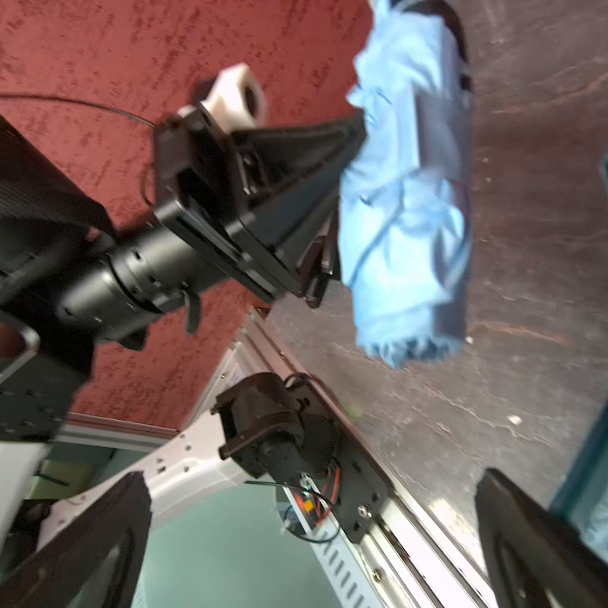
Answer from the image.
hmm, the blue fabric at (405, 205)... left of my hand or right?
right

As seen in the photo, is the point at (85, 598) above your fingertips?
no

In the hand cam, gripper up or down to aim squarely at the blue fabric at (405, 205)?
up

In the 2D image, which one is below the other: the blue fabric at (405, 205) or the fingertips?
the fingertips

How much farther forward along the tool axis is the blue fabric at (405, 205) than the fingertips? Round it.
8 cm

